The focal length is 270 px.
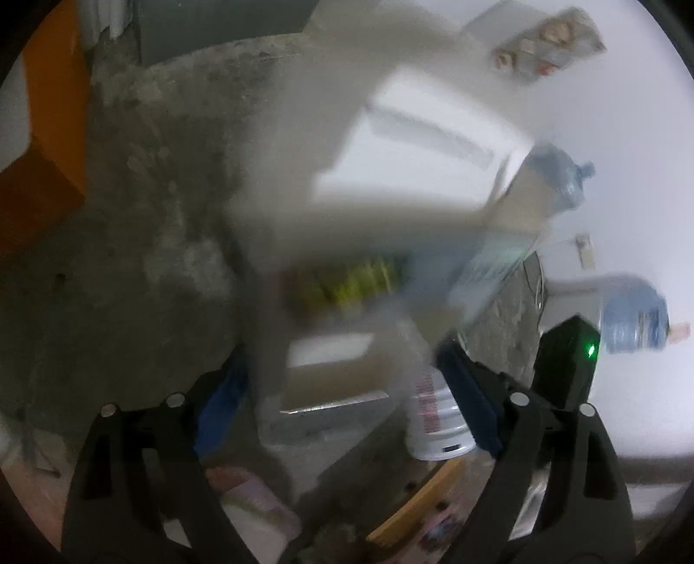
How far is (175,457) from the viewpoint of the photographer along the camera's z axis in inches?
1.85

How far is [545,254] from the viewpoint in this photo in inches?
43.32

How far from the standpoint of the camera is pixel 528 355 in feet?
3.079

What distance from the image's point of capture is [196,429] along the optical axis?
2.41 inches

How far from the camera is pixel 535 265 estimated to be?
3.579 ft
